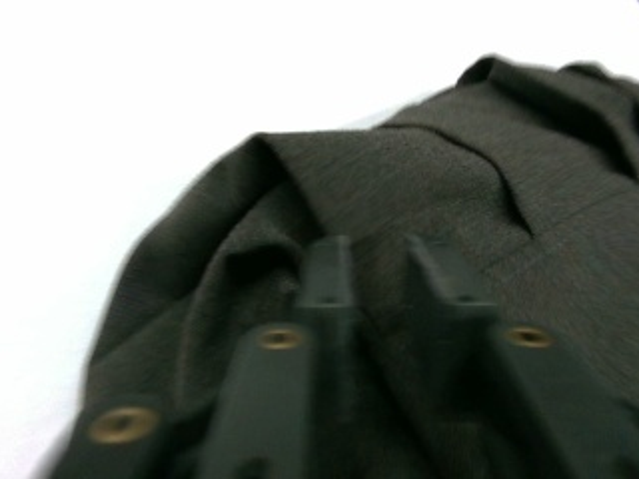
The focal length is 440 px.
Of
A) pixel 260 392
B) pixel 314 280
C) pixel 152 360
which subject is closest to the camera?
pixel 260 392

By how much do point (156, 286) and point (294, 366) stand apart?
8.5 centimetres

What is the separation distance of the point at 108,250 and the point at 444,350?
130 millimetres

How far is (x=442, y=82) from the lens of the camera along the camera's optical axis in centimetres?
25.3

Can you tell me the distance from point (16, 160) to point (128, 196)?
40mm

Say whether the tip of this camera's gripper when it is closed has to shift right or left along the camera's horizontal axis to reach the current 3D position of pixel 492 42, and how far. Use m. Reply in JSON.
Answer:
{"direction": "right", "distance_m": 0.101}

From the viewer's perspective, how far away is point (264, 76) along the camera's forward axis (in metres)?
0.214

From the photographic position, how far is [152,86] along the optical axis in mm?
193

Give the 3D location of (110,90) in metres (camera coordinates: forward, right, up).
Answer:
(0.186, -0.087, 0.062)

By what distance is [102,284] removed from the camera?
154 millimetres

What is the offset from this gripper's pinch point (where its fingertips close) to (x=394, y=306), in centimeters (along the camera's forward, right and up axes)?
(-0.7, 0.3, -0.9)

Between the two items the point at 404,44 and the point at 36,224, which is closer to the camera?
the point at 36,224

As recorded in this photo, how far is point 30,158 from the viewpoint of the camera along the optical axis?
165 millimetres

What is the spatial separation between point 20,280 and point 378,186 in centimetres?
12.2

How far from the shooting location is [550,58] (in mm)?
299

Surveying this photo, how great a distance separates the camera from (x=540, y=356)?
0.208 feet

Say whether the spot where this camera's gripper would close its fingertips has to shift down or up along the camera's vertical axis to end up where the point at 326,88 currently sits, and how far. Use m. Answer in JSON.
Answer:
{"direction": "up", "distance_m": 0.085}

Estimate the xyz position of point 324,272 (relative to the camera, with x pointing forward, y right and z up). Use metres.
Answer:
(0.088, 0.001, -0.007)

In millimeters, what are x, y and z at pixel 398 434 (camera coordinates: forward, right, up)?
(91, 17, -41)

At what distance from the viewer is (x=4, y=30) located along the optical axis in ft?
0.599

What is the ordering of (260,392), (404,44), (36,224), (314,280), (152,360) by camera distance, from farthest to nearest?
(404,44), (36,224), (152,360), (314,280), (260,392)

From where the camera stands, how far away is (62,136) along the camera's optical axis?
17.2 cm

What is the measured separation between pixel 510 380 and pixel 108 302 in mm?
125

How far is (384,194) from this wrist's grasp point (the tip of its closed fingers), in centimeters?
2.3

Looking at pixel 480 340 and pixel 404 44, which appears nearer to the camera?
pixel 480 340

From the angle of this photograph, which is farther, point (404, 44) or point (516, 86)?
point (404, 44)

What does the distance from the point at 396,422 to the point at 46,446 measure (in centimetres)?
10.8
